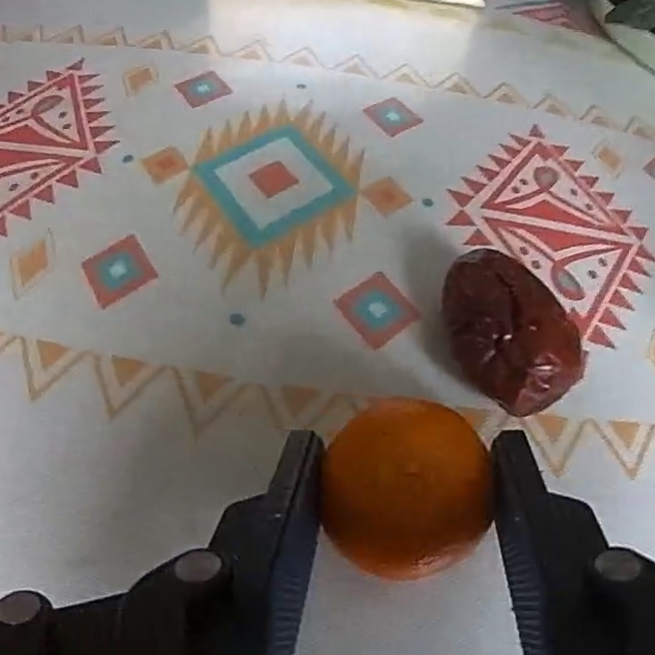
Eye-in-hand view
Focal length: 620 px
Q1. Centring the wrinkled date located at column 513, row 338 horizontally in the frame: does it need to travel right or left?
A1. left

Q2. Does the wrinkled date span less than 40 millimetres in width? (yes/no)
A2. yes

